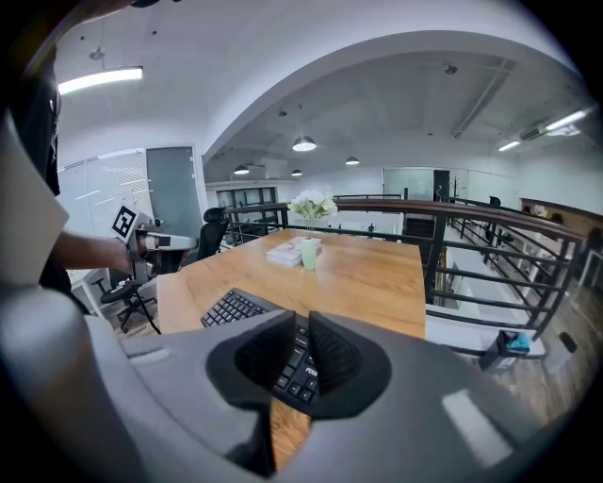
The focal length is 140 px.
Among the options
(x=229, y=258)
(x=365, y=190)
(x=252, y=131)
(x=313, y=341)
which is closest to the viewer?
(x=313, y=341)

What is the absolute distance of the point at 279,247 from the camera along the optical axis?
2.370ft

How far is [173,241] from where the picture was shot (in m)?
0.228

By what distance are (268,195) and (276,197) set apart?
1.183 ft

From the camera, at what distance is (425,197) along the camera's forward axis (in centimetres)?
443.7

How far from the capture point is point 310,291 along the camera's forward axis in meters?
0.441

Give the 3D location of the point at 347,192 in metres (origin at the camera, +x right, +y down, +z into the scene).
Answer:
(2.005, -2.138, 6.073)

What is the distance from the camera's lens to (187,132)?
1.876 m

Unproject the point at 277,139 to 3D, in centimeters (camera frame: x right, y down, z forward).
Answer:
(-85.8, -346.2, 423.4)

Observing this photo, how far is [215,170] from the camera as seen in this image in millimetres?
4244

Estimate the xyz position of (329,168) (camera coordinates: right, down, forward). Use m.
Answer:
(1.189, -3.212, 5.898)

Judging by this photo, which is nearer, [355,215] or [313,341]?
[313,341]

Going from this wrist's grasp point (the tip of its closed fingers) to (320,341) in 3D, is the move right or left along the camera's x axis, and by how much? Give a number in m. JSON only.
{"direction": "right", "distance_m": 0.020}

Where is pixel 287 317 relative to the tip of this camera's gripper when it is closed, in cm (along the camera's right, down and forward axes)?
(-0.4, 0.3, -1.0)

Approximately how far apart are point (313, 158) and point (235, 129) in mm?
4721

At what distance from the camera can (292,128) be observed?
3.746 meters

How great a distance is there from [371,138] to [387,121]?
1133 millimetres

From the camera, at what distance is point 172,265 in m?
0.255

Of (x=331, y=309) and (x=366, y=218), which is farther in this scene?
(x=366, y=218)

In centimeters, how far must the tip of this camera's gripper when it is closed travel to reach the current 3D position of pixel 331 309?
29.6

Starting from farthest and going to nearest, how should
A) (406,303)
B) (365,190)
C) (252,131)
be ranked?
(365,190) → (252,131) → (406,303)

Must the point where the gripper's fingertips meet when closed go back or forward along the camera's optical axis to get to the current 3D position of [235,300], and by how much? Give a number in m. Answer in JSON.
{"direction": "forward", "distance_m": 0.254}

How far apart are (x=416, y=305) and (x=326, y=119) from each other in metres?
4.781

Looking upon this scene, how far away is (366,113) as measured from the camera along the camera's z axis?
9.777ft

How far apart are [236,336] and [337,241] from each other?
2.767ft

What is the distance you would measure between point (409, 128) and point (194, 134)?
592.4 cm

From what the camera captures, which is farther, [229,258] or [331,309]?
[229,258]
